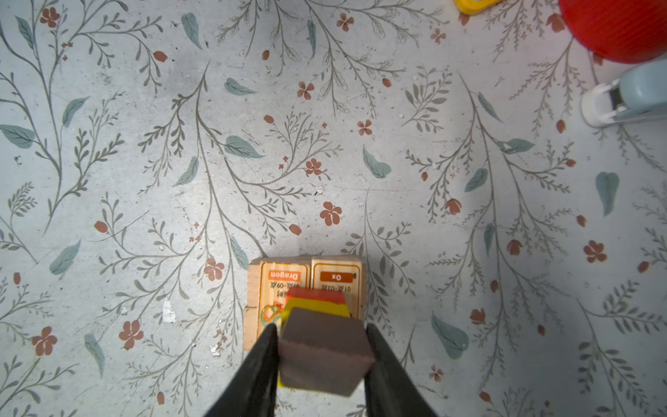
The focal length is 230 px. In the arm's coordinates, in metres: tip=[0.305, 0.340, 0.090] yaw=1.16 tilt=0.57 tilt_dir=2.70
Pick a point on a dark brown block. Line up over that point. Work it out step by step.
Dark brown block: pixel (324, 356)
Where the gripper would land: (318, 337)
Offset right in the picture ≈ 0.002 m
Offset up in the picture ≈ 0.003 m
Picture right, in the arm's axes = (cos(yaw), sin(yaw)) = (cos(1.16), sin(1.16)) = (0.399, 0.917)
Picture up, in the arm's axes = (-sin(yaw), cos(yaw)) = (-0.917, 0.399)
Move = offset right × picture right + offset up × picture up = 0.002 × (0.399, 0.917) + 0.003 × (-0.917, 0.399) = (-0.002, 0.003) m
New position = tip + move = (0.305, 0.340) + (-0.002, 0.003) = (0.303, 0.343) m
Distance to move = √((-0.002)² + 0.003²) = 0.004 m
Lined up before moving (within 0.02 m)? 0.004 < 0.02, so yes
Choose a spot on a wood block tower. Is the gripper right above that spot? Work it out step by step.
Wood block tower: pixel (336, 276)
Where the gripper would land: (318, 337)
Offset right in the picture ≈ 0.010 m
Offset up in the picture ≈ 0.016 m
Picture right, in the arm's axes = (cos(yaw), sin(yaw)) = (cos(1.16), sin(1.16)) = (0.399, 0.917)
Picture up, in the arm's axes = (-sin(yaw), cos(yaw)) = (-0.917, 0.399)
Move = offset right × picture right + offset up × picture up = 0.010 × (0.399, 0.917) + 0.016 × (-0.917, 0.399) = (-0.011, 0.016) m
New position = tip + move = (0.305, 0.340) + (-0.011, 0.016) = (0.294, 0.356) m
Distance to move = √((-0.011)² + 0.016²) = 0.019 m
Lined up (within 0.02 m)? 0.019 < 0.02, so yes
